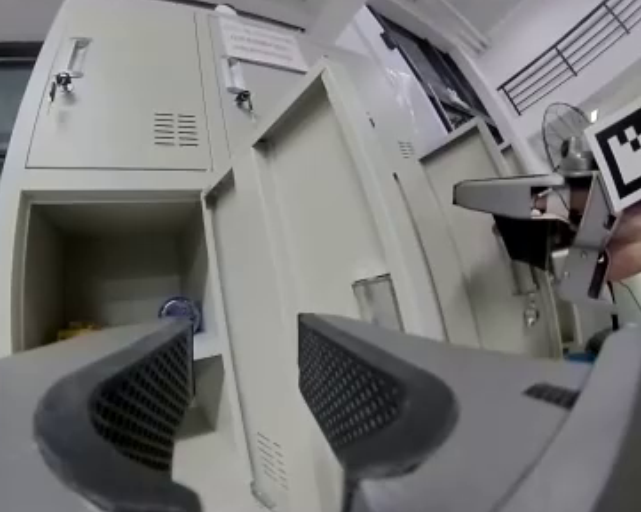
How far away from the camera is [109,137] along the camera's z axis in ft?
0.856

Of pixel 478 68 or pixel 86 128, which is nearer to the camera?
pixel 86 128

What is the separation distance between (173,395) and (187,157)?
1.084 feet

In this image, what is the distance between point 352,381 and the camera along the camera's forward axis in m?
0.097

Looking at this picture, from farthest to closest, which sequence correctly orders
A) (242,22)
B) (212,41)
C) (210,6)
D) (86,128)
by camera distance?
1. (210,6)
2. (242,22)
3. (212,41)
4. (86,128)

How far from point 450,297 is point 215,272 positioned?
1.142 ft

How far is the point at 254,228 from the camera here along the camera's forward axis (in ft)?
0.848

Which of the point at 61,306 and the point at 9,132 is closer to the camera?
the point at 61,306

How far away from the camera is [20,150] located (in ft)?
0.600

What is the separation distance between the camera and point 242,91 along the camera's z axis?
14.73 inches

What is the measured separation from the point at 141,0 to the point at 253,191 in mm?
550

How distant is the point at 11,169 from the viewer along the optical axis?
0.176 meters

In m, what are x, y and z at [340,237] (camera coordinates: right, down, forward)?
(0.014, -0.013, 0.195)

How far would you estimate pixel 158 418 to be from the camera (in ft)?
0.283

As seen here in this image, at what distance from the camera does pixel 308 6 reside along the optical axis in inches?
50.14

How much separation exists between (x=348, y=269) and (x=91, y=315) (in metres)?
0.638

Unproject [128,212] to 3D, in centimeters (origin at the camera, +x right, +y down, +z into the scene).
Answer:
(-29.4, -5.4, 34.2)

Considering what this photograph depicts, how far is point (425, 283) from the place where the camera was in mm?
157

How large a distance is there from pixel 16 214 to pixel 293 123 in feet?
1.102

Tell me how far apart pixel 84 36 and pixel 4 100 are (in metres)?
1.239

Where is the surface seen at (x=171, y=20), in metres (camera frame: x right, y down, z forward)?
(-0.282, -0.471, 0.343)

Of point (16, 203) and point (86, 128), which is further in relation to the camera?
point (86, 128)

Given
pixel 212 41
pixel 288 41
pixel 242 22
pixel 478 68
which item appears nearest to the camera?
pixel 212 41
